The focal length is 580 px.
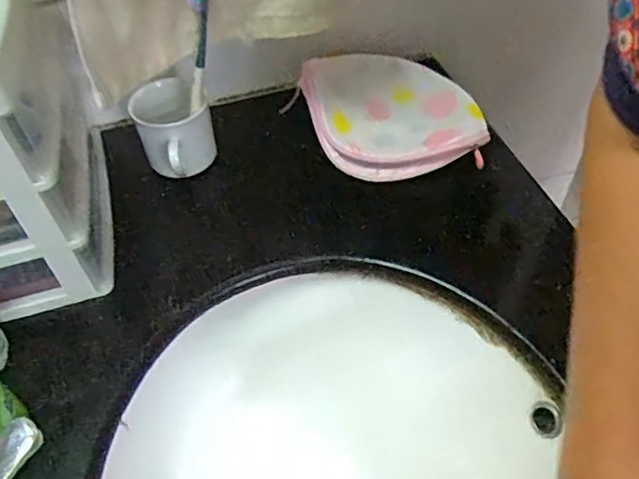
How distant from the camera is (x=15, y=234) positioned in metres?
0.464

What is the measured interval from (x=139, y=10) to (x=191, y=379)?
0.336m

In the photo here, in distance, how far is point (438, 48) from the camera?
30.19 inches

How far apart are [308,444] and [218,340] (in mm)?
133

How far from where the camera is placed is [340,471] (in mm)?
547

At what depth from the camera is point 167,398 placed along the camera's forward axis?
542 millimetres

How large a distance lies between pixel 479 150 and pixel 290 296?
0.243m

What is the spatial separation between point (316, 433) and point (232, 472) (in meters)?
0.086

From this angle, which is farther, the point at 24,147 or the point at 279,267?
the point at 279,267

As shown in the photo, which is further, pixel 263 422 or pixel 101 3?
pixel 263 422

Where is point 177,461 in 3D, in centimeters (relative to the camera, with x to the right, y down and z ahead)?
(-13.1, 20.5, 53.1)

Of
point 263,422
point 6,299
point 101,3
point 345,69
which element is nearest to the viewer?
point 101,3

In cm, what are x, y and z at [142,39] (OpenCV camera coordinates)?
(-15.2, -17.1, 49.1)

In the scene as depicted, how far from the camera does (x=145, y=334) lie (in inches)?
19.53

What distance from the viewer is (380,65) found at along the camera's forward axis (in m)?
0.678

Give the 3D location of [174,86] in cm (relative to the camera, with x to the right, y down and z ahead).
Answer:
(-15.5, -16.4, 61.2)

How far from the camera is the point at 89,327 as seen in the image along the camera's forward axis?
49.7 cm

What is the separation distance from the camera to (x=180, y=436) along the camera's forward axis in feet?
1.766

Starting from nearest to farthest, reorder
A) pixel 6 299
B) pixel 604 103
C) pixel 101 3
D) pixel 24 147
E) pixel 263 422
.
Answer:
pixel 604 103 < pixel 24 147 < pixel 101 3 < pixel 6 299 < pixel 263 422

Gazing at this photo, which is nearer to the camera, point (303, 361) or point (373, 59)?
point (303, 361)

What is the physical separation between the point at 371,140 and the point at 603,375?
1.170ft

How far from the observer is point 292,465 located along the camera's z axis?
0.547m

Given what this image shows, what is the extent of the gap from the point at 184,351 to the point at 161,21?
304 millimetres
